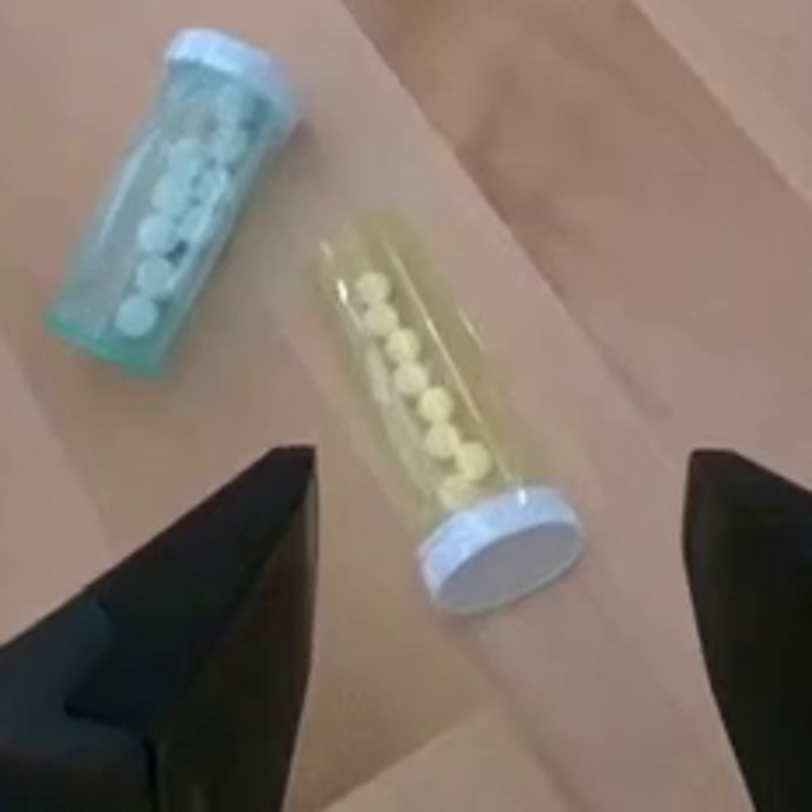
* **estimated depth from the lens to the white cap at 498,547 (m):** 0.182
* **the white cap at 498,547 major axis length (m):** 0.028
